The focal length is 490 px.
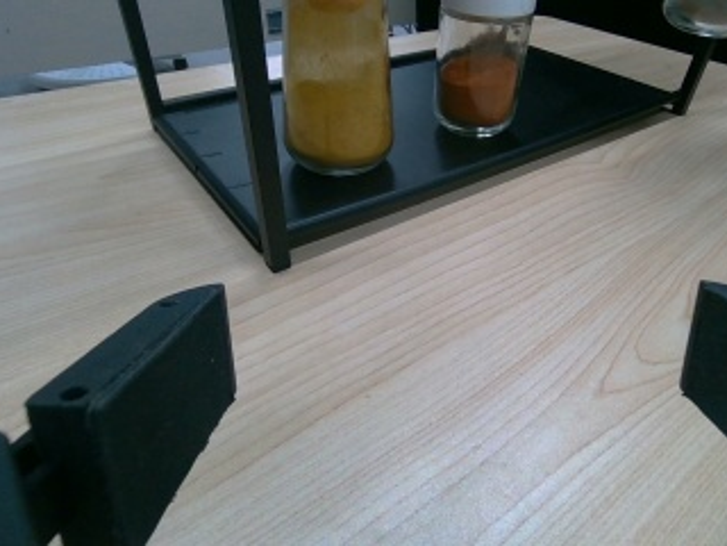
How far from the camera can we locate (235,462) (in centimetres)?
20.5

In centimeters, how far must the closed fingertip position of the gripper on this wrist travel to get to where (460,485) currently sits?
11.3

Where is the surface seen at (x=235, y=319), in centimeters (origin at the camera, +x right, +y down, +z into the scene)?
(-6.7, 2.5, 26.8)

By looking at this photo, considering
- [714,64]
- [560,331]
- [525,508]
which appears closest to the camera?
[525,508]

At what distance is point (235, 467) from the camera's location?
0.667 feet

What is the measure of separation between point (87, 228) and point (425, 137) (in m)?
0.259

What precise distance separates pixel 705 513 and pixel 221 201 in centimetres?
31.7

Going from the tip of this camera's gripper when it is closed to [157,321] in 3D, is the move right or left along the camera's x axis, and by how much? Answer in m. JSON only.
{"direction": "left", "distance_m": 0.052}

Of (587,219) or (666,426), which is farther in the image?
(587,219)

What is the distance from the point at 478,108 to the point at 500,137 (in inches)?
1.45

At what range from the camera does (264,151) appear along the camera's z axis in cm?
25.9

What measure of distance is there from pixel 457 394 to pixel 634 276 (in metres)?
0.147

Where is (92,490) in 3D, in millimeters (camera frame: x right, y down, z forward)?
(-34, 27, 65)

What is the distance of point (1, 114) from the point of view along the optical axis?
478 mm

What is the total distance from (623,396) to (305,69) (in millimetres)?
260

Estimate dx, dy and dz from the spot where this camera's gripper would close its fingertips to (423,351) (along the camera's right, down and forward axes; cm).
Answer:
(1.2, 3.2, 13.6)

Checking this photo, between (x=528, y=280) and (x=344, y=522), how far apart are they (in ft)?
0.563

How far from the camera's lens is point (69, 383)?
67 millimetres

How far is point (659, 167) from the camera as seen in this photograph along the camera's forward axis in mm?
396

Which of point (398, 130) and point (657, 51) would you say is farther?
point (657, 51)

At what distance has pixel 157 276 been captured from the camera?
0.297 meters

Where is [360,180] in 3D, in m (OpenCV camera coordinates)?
(-0.002, -0.066, 0.356)

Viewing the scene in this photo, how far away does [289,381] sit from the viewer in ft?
0.777

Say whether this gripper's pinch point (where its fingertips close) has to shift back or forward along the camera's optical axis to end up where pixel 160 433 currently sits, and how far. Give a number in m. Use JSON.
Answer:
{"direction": "back", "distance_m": 0.037}

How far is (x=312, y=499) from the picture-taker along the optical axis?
0.192m

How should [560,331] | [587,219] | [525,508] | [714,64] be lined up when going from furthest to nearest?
[714,64], [587,219], [560,331], [525,508]

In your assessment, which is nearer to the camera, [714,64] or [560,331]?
[560,331]
